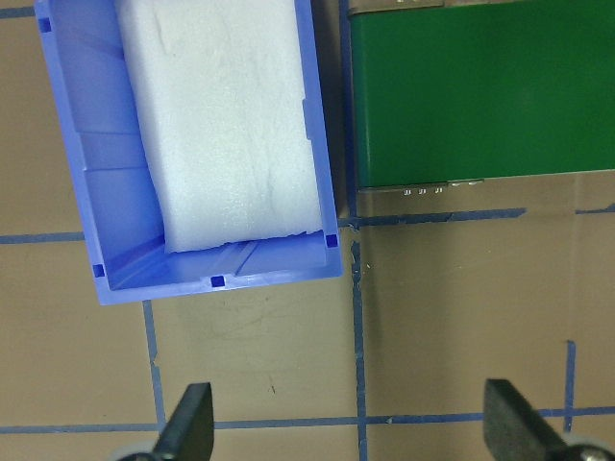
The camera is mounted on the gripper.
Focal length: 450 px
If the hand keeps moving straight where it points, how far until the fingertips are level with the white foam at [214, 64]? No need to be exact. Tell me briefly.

Still 29 cm.

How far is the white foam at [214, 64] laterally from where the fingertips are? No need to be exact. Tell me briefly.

Roughly 11 cm to the left.

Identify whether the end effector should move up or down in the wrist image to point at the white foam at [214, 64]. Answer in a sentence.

Move the hand up.

